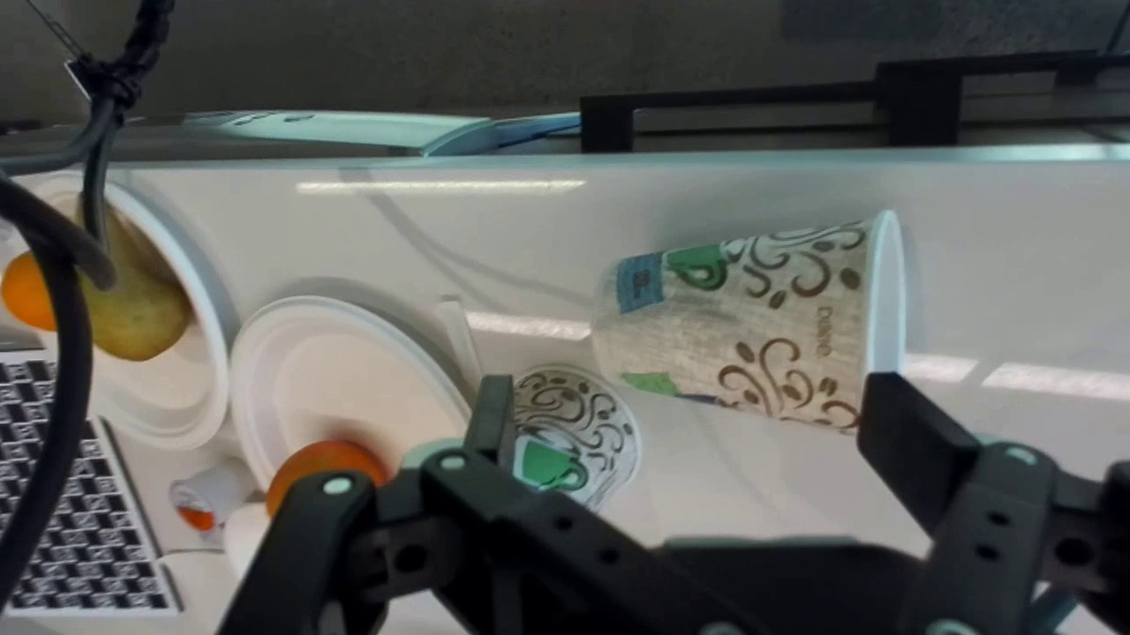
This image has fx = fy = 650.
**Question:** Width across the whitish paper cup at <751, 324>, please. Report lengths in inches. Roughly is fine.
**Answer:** 3

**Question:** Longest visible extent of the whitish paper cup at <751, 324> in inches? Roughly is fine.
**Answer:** 5

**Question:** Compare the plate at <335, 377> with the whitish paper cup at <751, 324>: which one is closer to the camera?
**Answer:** whitish paper cup

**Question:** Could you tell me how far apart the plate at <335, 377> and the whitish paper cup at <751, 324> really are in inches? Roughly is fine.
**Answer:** 12

